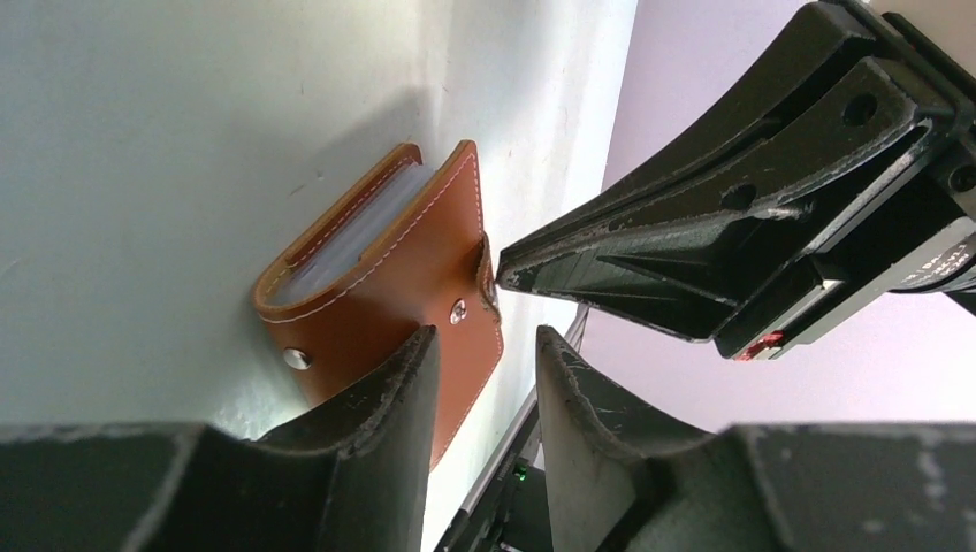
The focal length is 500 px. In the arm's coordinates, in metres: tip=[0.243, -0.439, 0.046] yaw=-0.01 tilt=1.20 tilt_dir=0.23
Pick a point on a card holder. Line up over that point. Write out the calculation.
Card holder: at (418, 282)
Where the gripper would land: (441, 324)
Offset right in the image ≈ -0.008 m
Offset up in the image ≈ 0.022 m
Image right, in the arm's axes = (cos(yaw), sin(yaw)) = (cos(-0.01), sin(-0.01)) = (1.000, -0.010)
Image up, in the arm's axes = (-sin(yaw), cos(yaw)) = (0.010, 1.000)
Move = offset right × image right + offset up × image up = -0.008 × (1.000, -0.010) + 0.022 × (0.010, 1.000) = (-0.008, 0.022) m
Target = tip + move = (0.243, -0.439) + (-0.008, 0.022) = (0.235, -0.417) m
Length of the move = √((-0.008)² + 0.022²) = 0.023 m
Lined up before the move (within 0.02 m)? 0.023 ≥ 0.02, so no
